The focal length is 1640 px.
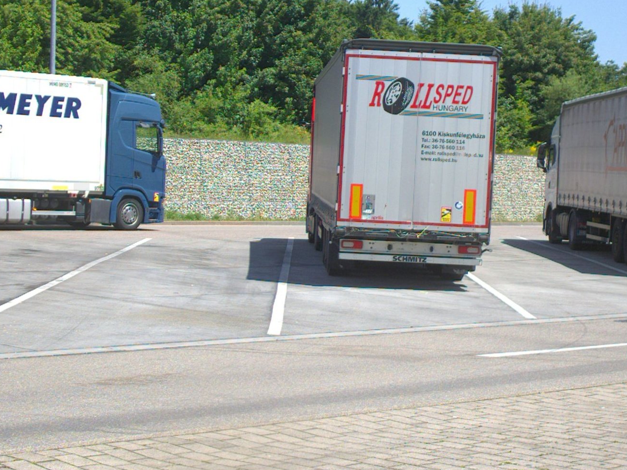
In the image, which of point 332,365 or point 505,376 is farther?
point 332,365

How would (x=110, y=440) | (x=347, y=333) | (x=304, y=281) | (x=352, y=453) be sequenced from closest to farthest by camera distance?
(x=352, y=453), (x=110, y=440), (x=347, y=333), (x=304, y=281)

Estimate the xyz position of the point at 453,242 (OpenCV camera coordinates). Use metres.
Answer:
(2.44, 0.13, 28.70)

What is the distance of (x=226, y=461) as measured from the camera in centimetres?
877

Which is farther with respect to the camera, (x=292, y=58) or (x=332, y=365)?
(x=292, y=58)

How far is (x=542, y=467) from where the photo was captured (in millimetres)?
8862

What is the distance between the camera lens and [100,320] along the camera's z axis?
19839 mm

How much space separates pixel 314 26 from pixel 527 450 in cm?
5260

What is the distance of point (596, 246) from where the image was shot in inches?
1699

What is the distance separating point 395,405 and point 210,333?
6757mm

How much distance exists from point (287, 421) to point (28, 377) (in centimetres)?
374

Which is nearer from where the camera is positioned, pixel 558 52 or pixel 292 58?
pixel 292 58

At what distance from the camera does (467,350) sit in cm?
1726

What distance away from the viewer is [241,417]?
37.3 ft

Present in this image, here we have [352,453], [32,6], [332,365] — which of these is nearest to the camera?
[352,453]

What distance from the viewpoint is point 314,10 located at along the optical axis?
2383 inches

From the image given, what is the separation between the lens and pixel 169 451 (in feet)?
29.3

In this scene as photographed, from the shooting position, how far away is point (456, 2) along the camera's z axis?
70.7 m

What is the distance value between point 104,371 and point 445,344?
4626 millimetres

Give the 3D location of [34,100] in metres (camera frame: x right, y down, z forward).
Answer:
(-7.11, -3.41, 41.72)

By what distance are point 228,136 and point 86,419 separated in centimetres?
4433

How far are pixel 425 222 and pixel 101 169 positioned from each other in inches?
725

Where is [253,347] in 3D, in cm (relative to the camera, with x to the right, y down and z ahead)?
(-64, 119, 1746)
